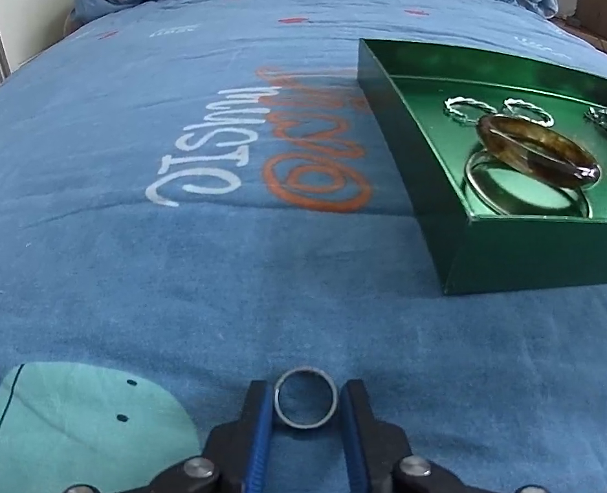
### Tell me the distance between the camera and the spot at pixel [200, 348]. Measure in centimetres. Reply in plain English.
It's about 12.7 cm away.

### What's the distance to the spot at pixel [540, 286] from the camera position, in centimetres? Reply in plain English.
Looks like 13.4 cm.

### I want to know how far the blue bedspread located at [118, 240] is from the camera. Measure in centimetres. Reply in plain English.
Close to 16.7 cm.

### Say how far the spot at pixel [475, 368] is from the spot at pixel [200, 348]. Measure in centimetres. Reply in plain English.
It comes to 9.2 cm.

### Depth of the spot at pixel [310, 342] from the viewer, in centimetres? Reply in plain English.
The spot at pixel [310, 342] sits about 12.7 cm away.

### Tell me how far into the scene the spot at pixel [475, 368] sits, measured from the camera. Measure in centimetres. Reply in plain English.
11.6 cm or so.

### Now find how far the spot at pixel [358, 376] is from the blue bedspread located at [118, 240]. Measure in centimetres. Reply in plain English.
About 12.1 cm.

